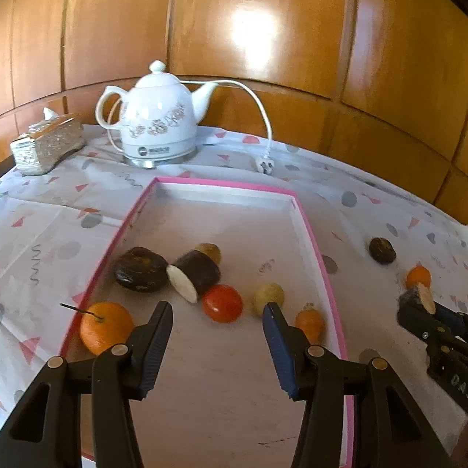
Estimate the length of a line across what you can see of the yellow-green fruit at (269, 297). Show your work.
Real size ≈ 2.7 cm
Endpoints: (252, 305), (283, 291)
Size in the image = sqrt((283 - 252)^2 + (305 - 291)^2) = 34 px
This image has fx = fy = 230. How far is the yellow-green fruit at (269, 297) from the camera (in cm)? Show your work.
Depth = focal length * real size / size in the image = 230 * 2.7 / 34 = 18.3 cm
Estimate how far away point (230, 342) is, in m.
0.158
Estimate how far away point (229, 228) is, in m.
0.255
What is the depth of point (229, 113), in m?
0.447
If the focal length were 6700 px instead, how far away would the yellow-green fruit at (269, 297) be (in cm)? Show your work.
Depth = focal length * real size / size in the image = 6700 * 2.7 / 34 = 532.1 cm
